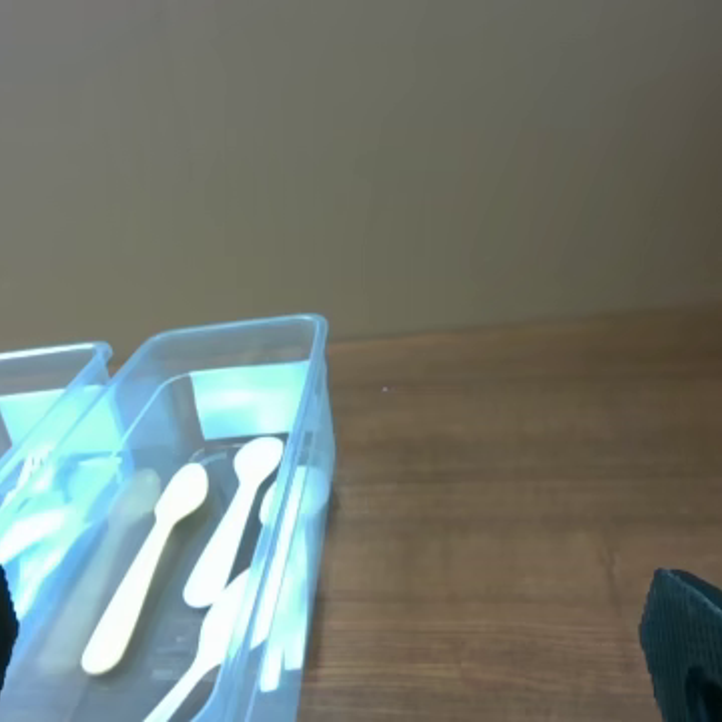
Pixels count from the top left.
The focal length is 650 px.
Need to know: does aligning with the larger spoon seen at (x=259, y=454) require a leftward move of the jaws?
Yes

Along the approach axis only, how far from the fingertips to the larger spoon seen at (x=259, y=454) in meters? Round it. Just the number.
0.32

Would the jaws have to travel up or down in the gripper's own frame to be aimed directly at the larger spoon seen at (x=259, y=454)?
down

